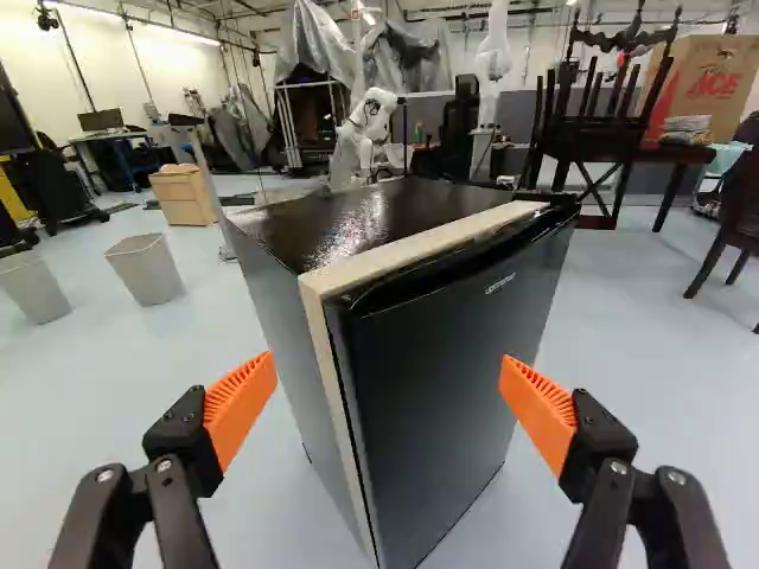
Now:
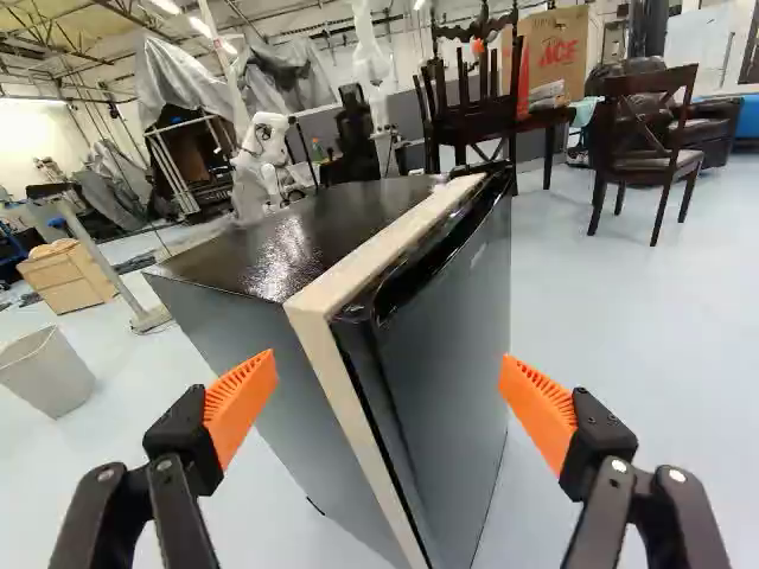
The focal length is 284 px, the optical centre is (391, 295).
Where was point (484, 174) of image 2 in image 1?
[546, 204]
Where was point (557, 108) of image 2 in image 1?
[694, 146]
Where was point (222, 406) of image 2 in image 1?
on the gripper
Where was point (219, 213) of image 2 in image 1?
[316, 174]
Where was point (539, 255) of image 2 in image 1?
[614, 301]
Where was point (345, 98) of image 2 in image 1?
[460, 88]
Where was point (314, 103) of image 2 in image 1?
[431, 86]
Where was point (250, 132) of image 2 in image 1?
[361, 105]
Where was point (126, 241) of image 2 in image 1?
[236, 178]
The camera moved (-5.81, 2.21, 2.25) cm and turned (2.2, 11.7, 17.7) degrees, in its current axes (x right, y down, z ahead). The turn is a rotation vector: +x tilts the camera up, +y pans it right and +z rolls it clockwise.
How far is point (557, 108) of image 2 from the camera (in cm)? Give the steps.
Same point in image 1: (694, 146)
Lens distortion: too large to triangulate
Depth ≈ 196.4 cm
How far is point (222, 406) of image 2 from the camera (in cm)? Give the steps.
Same point in image 1: it moves with the camera, so can't triangulate
Depth ≈ 12.6 cm
